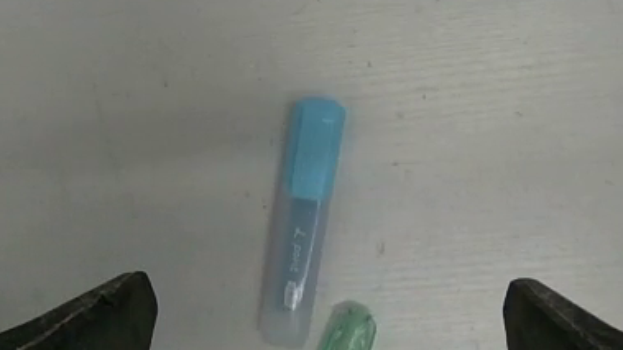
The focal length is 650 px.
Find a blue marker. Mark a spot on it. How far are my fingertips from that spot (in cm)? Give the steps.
Where the fingertips would meet: pixel (326, 290), depth ≈ 14.9 cm
Blue marker: pixel (316, 130), depth ≈ 28.8 cm
Ahead = object depth - fingertip depth = 28.8 - 14.9 = 13.9 cm
Right of the fingertips ≈ -0.9 cm
Down from the fingertips ≈ -5.6 cm
Total distance = √(ahead² + right² + down²) = √(13.9² + (-0.9)² + (-5.6)²) = 15.0 cm
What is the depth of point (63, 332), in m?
0.107
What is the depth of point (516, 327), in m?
0.140
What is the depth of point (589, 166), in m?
0.314
